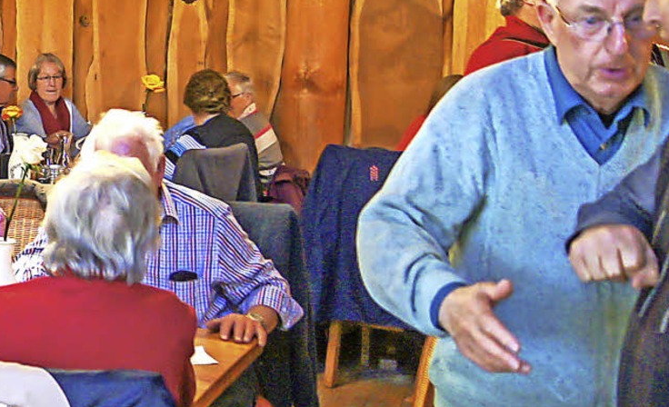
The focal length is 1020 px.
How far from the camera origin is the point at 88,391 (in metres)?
1.40

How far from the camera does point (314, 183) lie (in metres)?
4.39

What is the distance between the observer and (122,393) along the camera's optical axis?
1.40 meters

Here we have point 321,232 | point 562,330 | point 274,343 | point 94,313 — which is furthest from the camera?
point 321,232

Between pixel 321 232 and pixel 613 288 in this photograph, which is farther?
pixel 321 232

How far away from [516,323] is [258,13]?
5.19 m

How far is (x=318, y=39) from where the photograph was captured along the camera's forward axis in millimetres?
6202

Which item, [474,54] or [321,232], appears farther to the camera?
[321,232]

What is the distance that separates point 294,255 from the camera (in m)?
2.87

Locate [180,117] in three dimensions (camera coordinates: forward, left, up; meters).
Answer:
(6.71, 1.02, 0.57)

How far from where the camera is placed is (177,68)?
6.62 meters

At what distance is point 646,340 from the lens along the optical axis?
1.18 metres

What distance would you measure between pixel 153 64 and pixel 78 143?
57.4 inches

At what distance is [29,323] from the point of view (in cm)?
177

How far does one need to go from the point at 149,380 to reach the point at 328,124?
16.1 feet

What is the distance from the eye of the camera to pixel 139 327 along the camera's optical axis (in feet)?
5.92

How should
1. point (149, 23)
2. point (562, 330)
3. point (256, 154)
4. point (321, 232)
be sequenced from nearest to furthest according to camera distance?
point (562, 330)
point (321, 232)
point (256, 154)
point (149, 23)

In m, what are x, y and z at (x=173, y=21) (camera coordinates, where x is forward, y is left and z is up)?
(6.62, 1.05, 1.19)

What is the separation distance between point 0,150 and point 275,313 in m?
3.77

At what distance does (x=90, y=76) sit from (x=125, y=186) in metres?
5.05

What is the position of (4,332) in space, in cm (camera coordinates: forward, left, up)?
(177, 58, -23)

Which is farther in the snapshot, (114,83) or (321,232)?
(114,83)

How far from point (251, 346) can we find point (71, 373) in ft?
3.22
